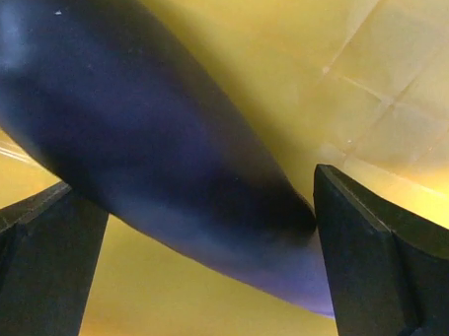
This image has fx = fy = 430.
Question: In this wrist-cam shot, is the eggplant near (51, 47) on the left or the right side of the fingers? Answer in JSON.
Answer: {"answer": "left"}

